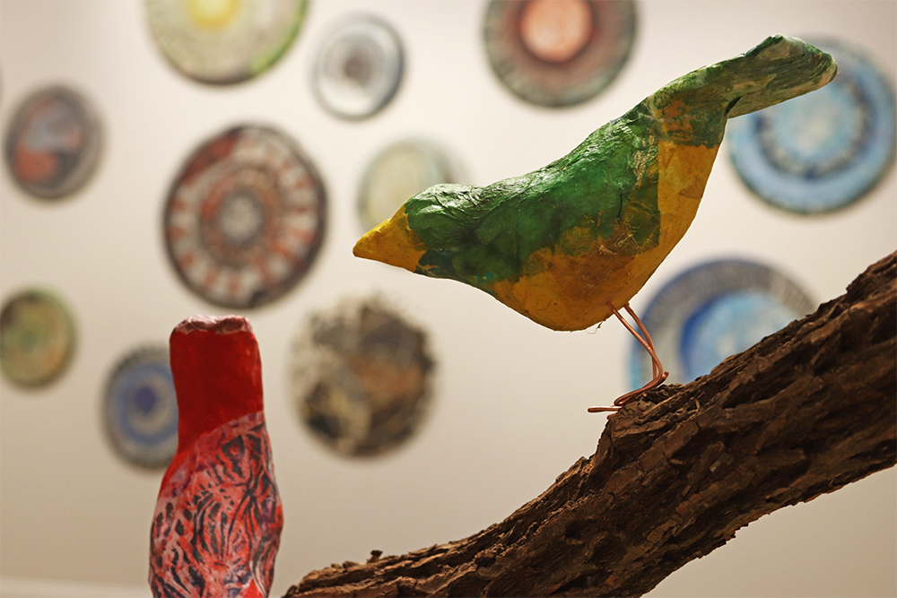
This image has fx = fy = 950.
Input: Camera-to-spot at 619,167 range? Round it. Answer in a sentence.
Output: In this image, the depth of the spot at 619,167 is roughly 0.8 metres.
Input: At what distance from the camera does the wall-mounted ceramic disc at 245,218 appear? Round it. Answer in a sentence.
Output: The wall-mounted ceramic disc at 245,218 appears at a camera distance of 1.5 metres.
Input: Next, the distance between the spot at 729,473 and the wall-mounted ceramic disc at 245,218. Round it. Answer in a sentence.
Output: distance from the spot at 729,473 to the wall-mounted ceramic disc at 245,218 is roughly 1.0 metres
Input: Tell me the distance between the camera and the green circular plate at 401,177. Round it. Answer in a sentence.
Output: The estimated depth of the green circular plate at 401,177 from the camera is 1.4 metres.
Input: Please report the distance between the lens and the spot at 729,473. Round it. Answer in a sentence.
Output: Measured from the camera, the spot at 729,473 is 0.7 metres away.
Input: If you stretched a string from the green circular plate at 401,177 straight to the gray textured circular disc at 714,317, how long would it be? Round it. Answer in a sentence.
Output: The actual distance between the green circular plate at 401,177 and the gray textured circular disc at 714,317 is close to 0.5 metres.
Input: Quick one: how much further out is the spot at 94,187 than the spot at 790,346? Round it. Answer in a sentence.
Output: The offset in depth of the spot at 94,187 relative to the spot at 790,346 is 0.8 metres.
